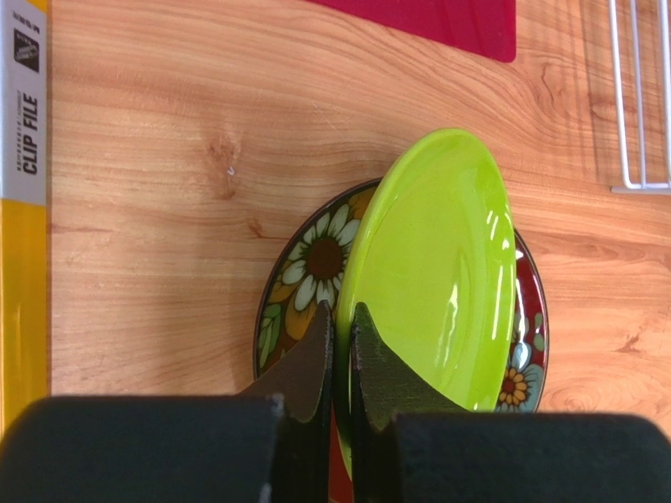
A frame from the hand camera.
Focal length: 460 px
Distance from camera to the lime green plate near (433, 272): does it exceed 0.4 meters?
A. Yes B. No
-> B.
Is the gap between the camera and the surface at (277, 186) smaller than 0.09 meters?
A. No B. Yes
-> A.
distance from camera to the surface at (74, 186)?
A. 0.121 meters B. 0.174 meters
-> B.
Please report the distance between the lens and the surface at (41, 389).
A. 0.160 meters B. 0.108 meters C. 0.073 meters
-> A.
Who is nearer to the camera, the surface at (669, 122) or the surface at (510, 297)?
A. the surface at (510, 297) B. the surface at (669, 122)
-> A.
I need the actual distance from the lime green plate near (433, 272) to the surface at (41, 389), not the on-screen one.
A. 0.483 meters B. 0.151 meters C. 0.865 meters D. 0.270 meters
-> B.
Okay, how far behind the surface at (176, 377) does the surface at (363, 90) sit?
A. 0.021 meters B. 0.040 meters
-> B.
